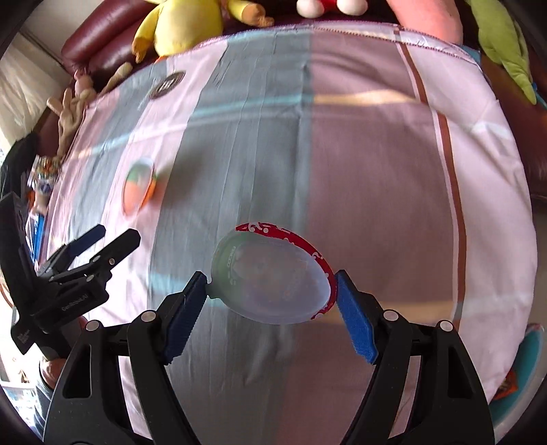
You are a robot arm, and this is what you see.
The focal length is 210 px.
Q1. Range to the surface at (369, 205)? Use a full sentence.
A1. The surface at (369, 205) has a depth from the camera of 0.157 meters.

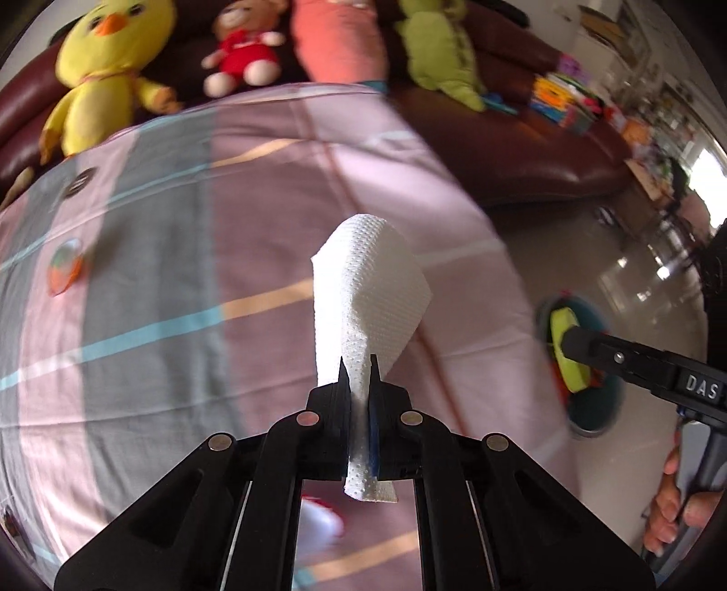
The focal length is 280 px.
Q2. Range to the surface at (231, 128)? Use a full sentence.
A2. The surface at (231, 128) has a depth from the camera of 0.327 meters.

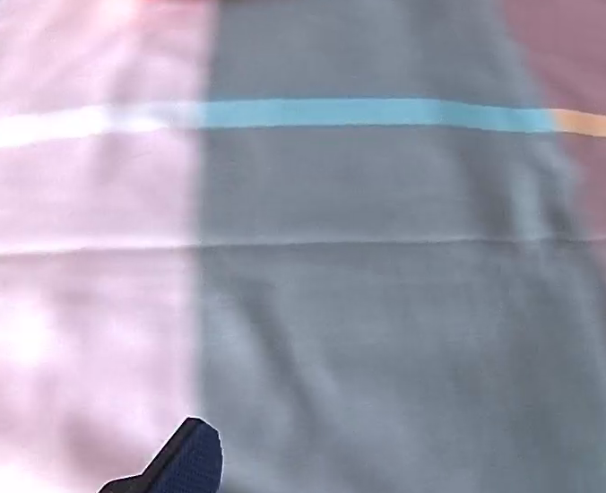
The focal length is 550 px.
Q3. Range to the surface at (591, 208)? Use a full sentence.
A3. The surface at (591, 208) has a depth from the camera of 0.206 meters.

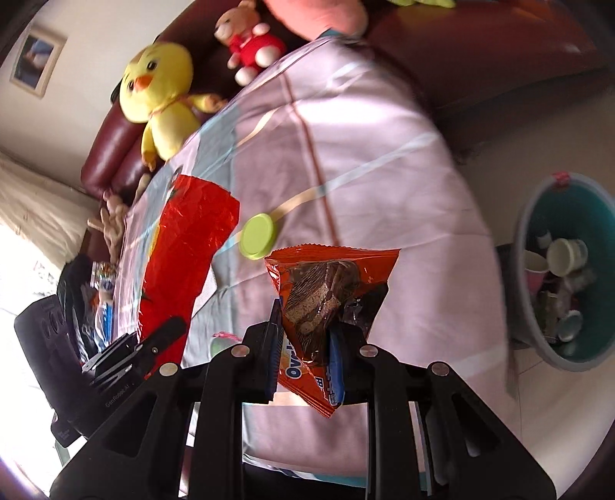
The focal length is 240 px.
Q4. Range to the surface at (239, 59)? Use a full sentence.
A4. The surface at (239, 59) has a depth from the camera of 0.601 meters.

